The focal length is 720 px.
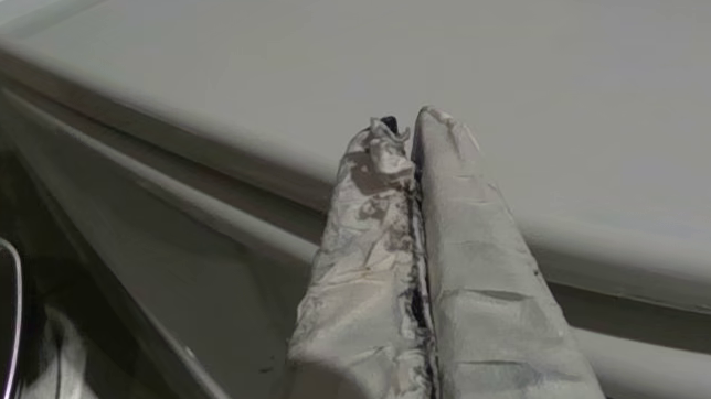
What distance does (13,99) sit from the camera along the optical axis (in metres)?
0.40

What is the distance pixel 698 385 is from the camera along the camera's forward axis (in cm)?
20.1

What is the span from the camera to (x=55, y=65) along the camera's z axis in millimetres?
349

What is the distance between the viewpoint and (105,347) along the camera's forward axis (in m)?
0.83

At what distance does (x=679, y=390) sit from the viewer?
0.667ft

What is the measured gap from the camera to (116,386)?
2.667 feet

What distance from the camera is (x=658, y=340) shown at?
0.675 feet
